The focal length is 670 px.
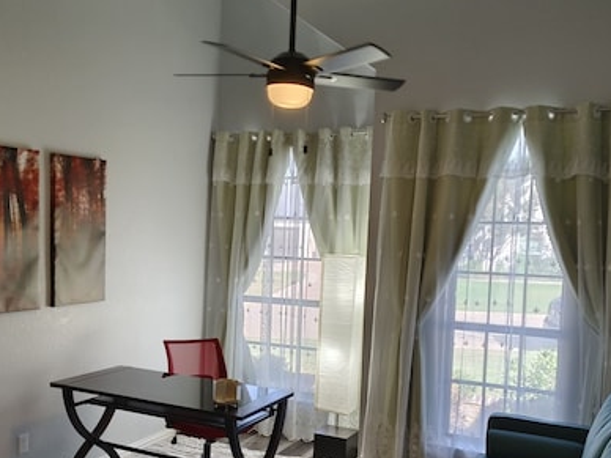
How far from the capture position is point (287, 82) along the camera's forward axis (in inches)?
126

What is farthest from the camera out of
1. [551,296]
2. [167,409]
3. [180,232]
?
[180,232]

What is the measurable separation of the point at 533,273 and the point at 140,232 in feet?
8.79

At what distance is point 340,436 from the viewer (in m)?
4.74

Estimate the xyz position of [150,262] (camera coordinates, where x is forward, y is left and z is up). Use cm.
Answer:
(494, 115, -25)

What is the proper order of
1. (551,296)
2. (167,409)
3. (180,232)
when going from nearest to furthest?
(167,409), (551,296), (180,232)

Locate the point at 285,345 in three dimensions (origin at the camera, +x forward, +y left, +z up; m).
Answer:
(5.37, 0.16, -0.94)

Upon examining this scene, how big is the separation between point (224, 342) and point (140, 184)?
58.6 inches

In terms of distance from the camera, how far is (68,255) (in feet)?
13.6

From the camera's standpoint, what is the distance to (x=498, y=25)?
4.35 meters

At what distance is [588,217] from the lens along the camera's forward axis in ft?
13.1

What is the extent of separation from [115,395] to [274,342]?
2016 mm

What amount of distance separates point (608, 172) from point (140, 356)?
3329 millimetres

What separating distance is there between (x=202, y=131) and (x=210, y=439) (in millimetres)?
2574

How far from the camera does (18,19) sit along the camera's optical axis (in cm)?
379

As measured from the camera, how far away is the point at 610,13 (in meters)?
4.11

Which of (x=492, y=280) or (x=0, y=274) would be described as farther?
(x=492, y=280)

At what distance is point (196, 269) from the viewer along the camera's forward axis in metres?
5.47

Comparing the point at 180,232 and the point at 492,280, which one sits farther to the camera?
the point at 180,232

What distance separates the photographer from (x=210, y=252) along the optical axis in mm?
5562

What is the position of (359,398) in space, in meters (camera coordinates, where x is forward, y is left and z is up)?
(4.81, -0.39, -1.23)

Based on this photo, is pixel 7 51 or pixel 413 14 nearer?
pixel 7 51

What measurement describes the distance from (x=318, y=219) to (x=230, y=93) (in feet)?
4.39
